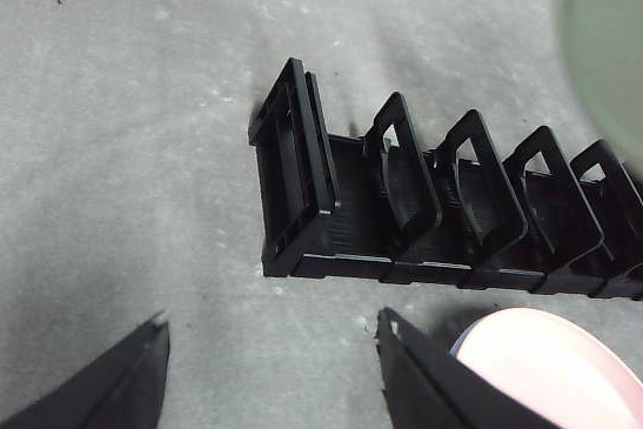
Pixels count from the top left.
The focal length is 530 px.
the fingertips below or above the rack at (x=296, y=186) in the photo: Below.
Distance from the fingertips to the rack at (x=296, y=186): 214 millimeters.
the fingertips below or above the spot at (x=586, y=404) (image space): Above.
